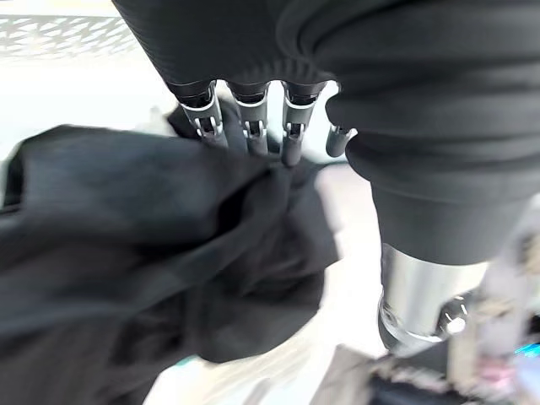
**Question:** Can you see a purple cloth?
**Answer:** No

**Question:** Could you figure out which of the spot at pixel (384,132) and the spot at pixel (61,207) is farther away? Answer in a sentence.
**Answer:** Between the spot at pixel (384,132) and the spot at pixel (61,207), the greater distance from the camera belongs to the spot at pixel (61,207).

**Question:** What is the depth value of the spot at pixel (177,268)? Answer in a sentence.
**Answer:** The camera is separated from the spot at pixel (177,268) by 15.7 centimeters.

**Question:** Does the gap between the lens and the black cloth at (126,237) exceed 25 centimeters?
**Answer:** No

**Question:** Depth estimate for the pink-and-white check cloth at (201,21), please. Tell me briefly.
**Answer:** I can't spot any pink-and-white check cloth.

